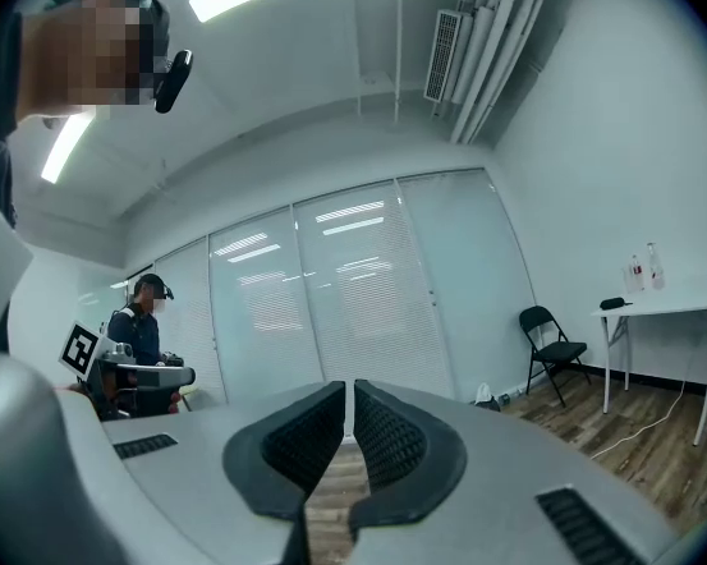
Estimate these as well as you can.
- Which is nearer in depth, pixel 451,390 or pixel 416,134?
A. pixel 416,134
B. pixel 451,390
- B.
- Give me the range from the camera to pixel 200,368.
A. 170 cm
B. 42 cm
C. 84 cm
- A.
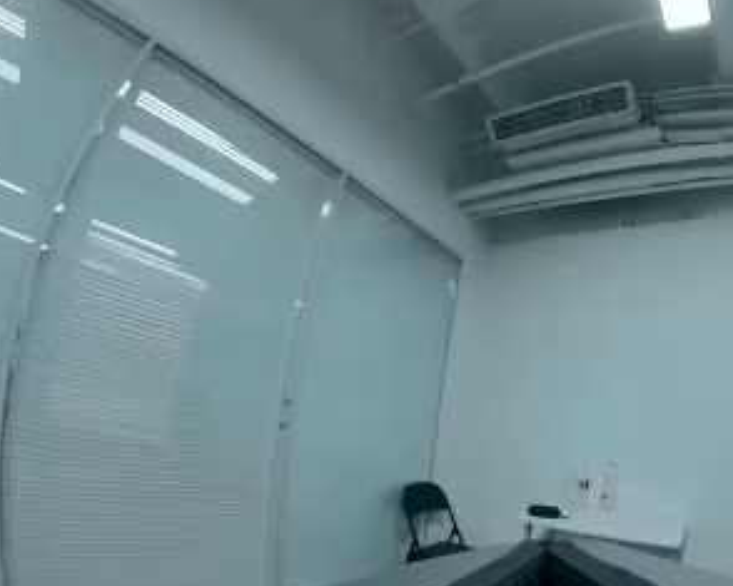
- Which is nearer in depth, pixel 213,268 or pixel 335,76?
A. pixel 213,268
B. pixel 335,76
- A.
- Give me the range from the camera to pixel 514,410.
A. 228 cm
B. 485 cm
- A.
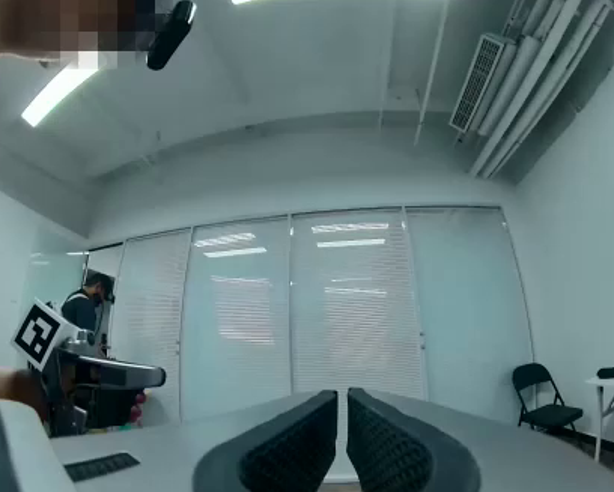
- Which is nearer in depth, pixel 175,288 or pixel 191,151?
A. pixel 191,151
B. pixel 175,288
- B.
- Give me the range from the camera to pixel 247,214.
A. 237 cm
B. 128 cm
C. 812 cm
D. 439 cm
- A.
